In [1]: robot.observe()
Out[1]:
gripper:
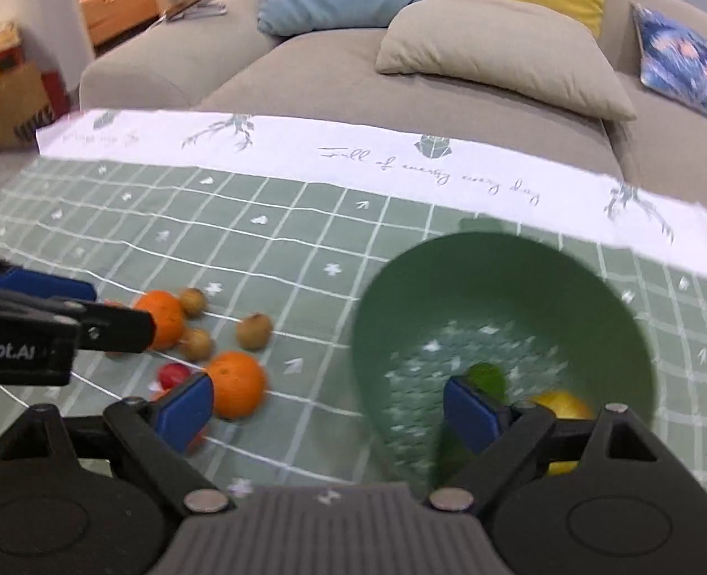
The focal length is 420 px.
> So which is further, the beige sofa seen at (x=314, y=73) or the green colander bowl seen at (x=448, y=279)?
The beige sofa
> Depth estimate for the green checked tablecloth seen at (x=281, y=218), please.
0.420 meters
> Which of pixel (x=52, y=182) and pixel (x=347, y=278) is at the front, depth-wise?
Pixel (x=347, y=278)
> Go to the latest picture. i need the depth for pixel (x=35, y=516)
0.041 meters
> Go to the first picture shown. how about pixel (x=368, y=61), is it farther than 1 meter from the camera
No
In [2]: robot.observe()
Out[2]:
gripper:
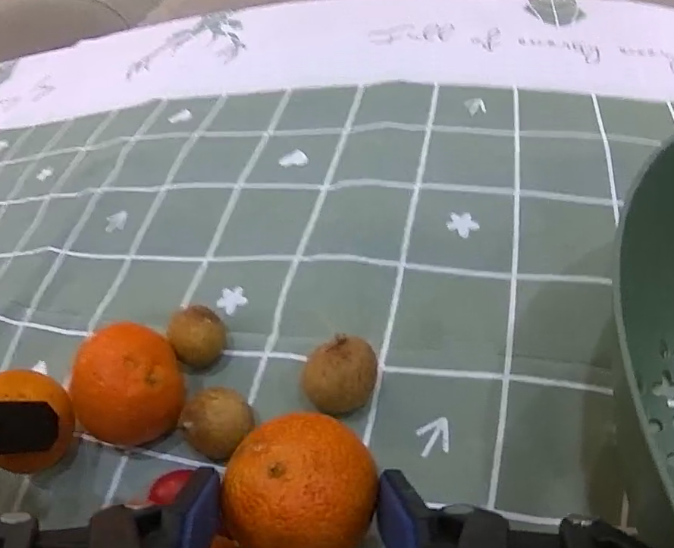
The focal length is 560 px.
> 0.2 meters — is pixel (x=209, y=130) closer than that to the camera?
No
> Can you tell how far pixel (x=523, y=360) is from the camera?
0.201 meters
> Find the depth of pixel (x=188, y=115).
0.365 meters
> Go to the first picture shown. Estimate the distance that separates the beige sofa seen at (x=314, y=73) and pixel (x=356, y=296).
0.508 meters
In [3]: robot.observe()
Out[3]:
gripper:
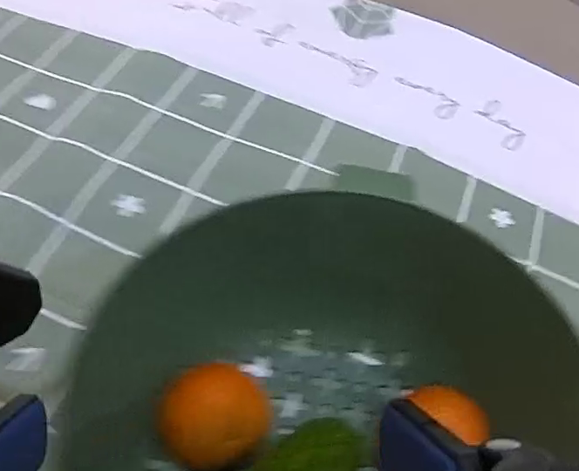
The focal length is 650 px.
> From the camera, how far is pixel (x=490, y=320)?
0.263 meters
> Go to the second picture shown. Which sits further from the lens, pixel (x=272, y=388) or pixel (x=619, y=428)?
Pixel (x=272, y=388)
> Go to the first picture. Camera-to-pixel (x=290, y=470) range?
0.255 meters
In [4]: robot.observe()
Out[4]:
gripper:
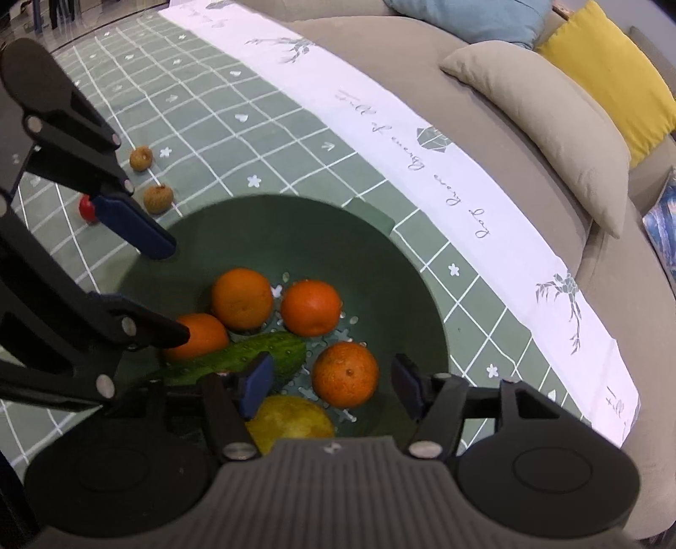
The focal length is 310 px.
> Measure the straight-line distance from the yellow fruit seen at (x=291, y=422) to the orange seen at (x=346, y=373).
0.053 meters
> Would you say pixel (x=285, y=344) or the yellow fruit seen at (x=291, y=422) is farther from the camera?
Pixel (x=285, y=344)
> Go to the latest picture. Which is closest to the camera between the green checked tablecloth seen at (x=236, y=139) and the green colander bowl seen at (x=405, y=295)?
The green colander bowl
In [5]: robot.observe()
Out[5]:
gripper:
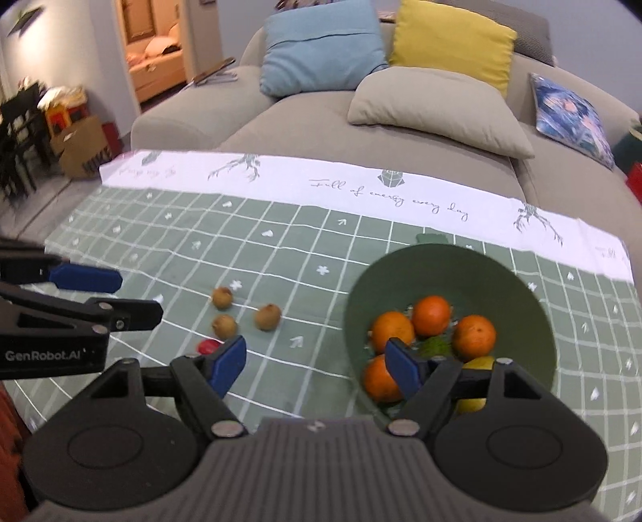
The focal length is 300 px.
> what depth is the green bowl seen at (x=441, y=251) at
0.282 meters
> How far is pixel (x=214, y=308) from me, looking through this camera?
0.336 meters
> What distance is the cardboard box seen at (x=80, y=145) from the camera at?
1.304 meters
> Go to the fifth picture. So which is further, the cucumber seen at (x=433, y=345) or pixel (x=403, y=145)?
Pixel (x=403, y=145)
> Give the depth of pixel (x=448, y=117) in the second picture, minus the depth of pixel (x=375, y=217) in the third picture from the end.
0.045 meters
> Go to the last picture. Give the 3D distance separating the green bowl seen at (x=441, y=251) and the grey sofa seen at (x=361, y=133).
0.447 meters
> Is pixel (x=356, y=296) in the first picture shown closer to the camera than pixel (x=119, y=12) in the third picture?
Yes
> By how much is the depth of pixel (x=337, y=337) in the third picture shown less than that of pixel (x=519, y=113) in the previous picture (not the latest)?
0.110 meters
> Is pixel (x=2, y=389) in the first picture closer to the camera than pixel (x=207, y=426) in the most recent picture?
No
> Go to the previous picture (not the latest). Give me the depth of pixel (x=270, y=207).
0.194 meters
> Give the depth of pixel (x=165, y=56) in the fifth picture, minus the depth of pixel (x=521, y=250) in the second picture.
2.372 meters
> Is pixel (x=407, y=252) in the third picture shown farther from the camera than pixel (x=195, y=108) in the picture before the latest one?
No
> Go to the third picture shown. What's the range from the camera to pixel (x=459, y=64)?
0.462 meters
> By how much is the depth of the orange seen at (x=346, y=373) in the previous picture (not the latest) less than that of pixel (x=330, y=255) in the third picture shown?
0.073 meters
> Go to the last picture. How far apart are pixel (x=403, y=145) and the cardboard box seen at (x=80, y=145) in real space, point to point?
1.867 meters
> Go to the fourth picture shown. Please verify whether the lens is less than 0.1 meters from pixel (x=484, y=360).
No
